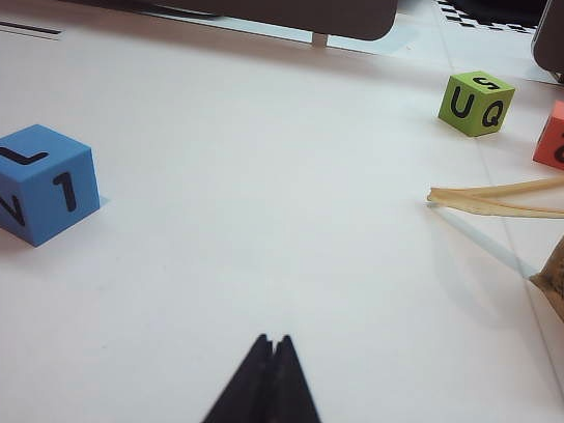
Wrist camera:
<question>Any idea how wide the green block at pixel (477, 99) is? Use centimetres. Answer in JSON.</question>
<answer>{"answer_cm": 7.0}</answer>
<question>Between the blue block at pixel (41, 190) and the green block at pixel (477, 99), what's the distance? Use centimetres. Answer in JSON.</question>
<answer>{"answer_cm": 40.3}</answer>
